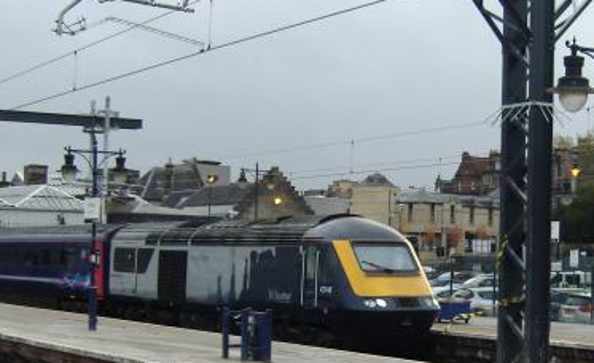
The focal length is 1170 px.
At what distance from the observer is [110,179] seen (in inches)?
1415

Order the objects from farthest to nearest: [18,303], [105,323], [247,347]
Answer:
[18,303] > [105,323] > [247,347]

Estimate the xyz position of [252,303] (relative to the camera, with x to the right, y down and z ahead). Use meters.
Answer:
(-1.02, 2.84, 27.56)

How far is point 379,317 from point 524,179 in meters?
9.09

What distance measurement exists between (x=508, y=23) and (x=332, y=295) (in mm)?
10152

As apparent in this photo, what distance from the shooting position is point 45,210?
6727cm

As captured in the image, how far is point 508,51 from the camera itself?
1603 centimetres

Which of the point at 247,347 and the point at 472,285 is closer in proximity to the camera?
the point at 247,347

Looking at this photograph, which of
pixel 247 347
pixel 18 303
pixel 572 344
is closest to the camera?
pixel 247 347

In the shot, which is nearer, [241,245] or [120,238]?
[241,245]

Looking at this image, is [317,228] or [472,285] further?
[472,285]

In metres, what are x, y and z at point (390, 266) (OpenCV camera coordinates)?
(2.04, 1.86, 25.37)

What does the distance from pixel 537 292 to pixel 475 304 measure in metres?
26.5

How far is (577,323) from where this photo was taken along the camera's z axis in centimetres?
3595

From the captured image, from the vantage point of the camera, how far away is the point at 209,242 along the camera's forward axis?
29.7 metres

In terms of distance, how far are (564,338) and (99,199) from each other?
11438 mm

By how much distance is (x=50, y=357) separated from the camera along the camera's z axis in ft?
72.1

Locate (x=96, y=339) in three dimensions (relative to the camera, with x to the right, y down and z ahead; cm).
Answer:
(-410, 327, 2476)

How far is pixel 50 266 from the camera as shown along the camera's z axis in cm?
4151

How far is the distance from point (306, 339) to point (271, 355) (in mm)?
5085

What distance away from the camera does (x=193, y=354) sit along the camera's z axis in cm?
2126

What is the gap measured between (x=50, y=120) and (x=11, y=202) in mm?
27413

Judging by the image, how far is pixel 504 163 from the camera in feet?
53.0
